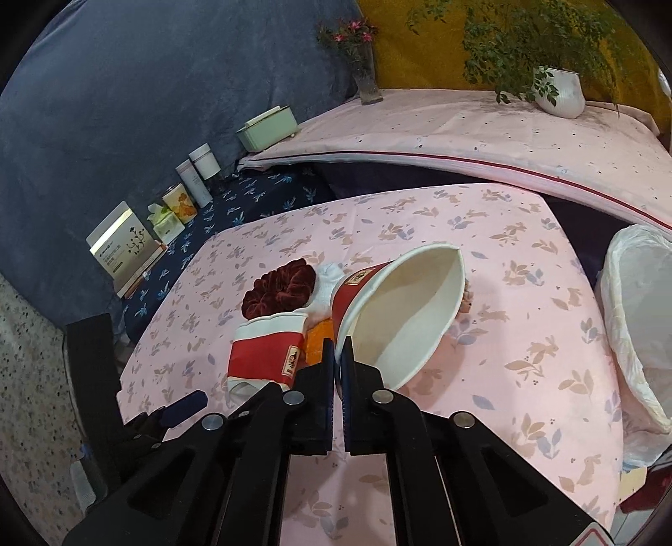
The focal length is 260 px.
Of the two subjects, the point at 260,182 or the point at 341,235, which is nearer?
the point at 341,235

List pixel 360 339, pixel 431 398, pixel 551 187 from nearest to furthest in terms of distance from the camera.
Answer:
pixel 360 339 < pixel 431 398 < pixel 551 187

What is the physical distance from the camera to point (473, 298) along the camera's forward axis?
0.217m

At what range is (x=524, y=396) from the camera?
142 mm

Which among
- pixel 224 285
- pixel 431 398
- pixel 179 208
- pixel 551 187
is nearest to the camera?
pixel 431 398

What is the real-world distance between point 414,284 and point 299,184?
66.4 cm

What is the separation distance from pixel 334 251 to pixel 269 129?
26.14 inches

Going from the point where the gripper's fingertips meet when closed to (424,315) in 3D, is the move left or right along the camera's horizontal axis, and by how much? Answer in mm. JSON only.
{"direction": "right", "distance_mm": 53}

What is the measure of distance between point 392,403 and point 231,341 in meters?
0.259

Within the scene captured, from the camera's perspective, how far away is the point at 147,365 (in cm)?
32.3

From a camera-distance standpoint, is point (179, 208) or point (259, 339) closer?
point (259, 339)

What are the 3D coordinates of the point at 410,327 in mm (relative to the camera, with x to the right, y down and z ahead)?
(45, 28, 154)

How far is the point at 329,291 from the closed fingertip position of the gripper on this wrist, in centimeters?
14.1

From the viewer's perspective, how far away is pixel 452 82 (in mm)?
729

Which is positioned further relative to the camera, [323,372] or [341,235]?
[341,235]

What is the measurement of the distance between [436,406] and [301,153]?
0.639 meters

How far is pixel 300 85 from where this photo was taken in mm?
859

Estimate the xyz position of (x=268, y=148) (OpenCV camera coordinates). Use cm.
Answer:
(-23.1, -44.7, 77.2)

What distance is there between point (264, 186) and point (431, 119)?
1.644 feet

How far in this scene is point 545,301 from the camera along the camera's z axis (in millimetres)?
180

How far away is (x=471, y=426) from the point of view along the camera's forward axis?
2.41 inches

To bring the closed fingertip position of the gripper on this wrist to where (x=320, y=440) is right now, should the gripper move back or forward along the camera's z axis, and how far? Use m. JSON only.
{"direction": "back", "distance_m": 0.064}

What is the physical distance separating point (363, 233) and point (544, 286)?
23.1 cm

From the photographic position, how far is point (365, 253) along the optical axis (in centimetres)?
31.1

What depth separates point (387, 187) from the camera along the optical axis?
62.8 centimetres

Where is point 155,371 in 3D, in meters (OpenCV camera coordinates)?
(-0.275, 0.135, 0.305)

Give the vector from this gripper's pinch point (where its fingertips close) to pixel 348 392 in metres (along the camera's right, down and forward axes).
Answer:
(0.003, 0.001, -0.045)
